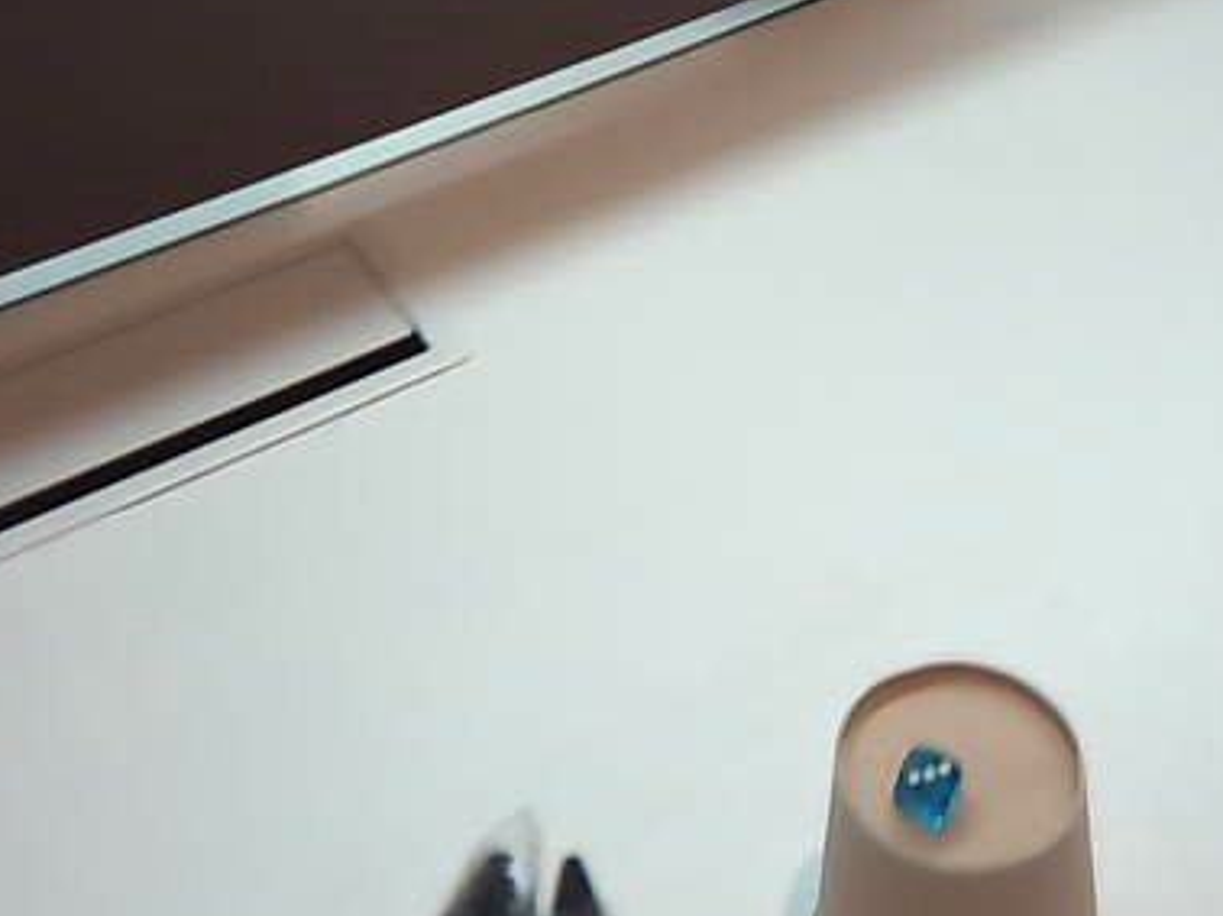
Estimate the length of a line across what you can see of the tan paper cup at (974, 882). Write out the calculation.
True span ≈ 5.9 cm
Endpoints: (823, 882), (1091, 882)
Apparent span = 1091 − 823 = 268 px
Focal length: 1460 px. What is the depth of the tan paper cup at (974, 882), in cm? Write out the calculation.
Depth = focal length × true span ÷ apparent span = 1460 × 5.9 ÷ 268 = 32.1 cm
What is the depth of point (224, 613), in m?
0.49
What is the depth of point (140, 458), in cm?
55.4
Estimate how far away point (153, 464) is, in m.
0.55
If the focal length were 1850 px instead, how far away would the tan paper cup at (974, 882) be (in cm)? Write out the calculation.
Depth = focal length × true span ÷ apparent span = 1850 × 5.9 ÷ 268 = 40.7 cm
